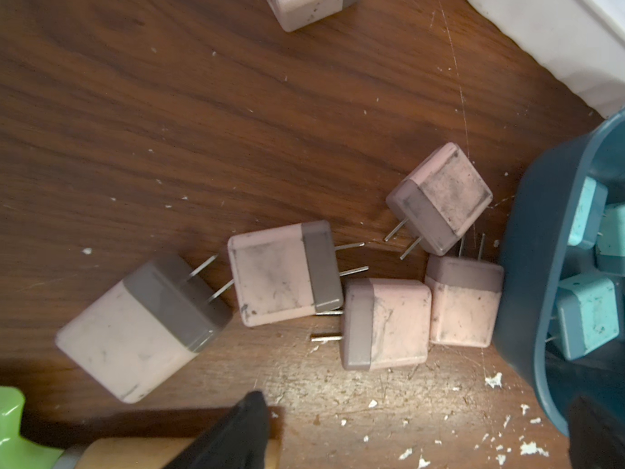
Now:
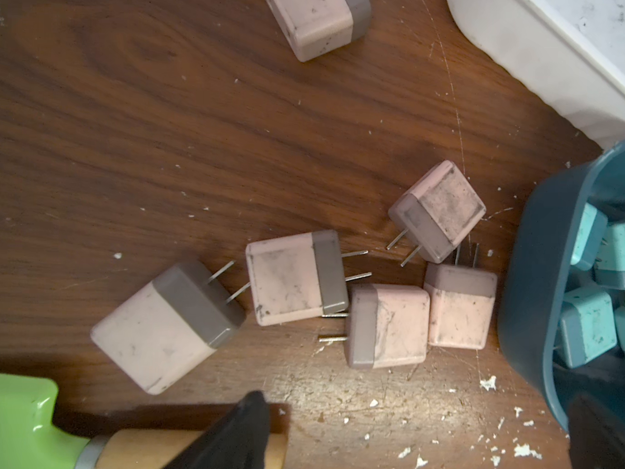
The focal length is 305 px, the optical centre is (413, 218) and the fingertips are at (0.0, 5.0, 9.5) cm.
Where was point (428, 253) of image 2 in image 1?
[430, 244]
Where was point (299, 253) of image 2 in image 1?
[288, 247]
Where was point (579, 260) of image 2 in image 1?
[580, 240]
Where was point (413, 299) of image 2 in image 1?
[413, 295]
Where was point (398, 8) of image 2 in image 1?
out of view
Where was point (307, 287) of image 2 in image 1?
[296, 284]
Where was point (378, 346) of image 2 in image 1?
[374, 347]
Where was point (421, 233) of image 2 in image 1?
[422, 223]
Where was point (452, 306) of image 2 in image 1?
[455, 301]
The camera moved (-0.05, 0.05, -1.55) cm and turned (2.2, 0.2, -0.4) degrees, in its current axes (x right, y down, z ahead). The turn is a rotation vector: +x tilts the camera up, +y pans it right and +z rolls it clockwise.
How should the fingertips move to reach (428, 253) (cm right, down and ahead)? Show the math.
In image 1: (430, 244)
Lens distortion: small
Corrected for the turn = (430, 244) rotated by (-2.2, -0.2, 0.4) degrees = (429, 256)
Parallax in y = 256 - 253 = 3 px, too small to triangulate
Estimated depth: about 17.8 cm
Right of the camera = (x - centre x) * depth / focal length = (428 - 413) * 17.8 / 305 = 0.9 cm
Down from the camera = (y - centre y) * depth / focal length = (253 - 218) * 17.8 / 305 = 2.0 cm
From the fingertips = (right, down, depth) - fingertips = (0.9, 2.0, 17.8) - (0.0, 5.0, 9.5) = (0.9, -3.0, 8.3) cm
Would closing now pinch that exact spot? no
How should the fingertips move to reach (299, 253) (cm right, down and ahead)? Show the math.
In image 1: (288, 247)
Lens distortion: small
Corrected for the turn = (288, 247) rotated by (-2.2, -0.2, 0.4) degrees = (286, 258)
Parallax in x = 286 - 299 = -13 px
Pixels from centre = 286 - 413 = -127 px
Depth = (focal length * move right - pixels from centre * move ahead) / parallax = (305 * (-0.05) - (-127) * (-1.55)) / (-13) = (-15.25 - 196.85) / (-13) = -212.1 / (-13) = 16.3 cm
Right of the camera = (x - centre x) * depth / focal length = (299 - 413) * 16.3 / 305 = -6.1 cm
Down from the camera = (y - centre y) * depth / focal length = (253 - 218) * 16.3 / 305 = 1.9 cm
From the fingertips = (right, down, depth) - fingertips = (-6.1, 1.9, 16.3) - (0.0, 5.0, 9.5) = (-6.1, -3.1, 6.8) cm
Would closing now pinch that exact spot? no
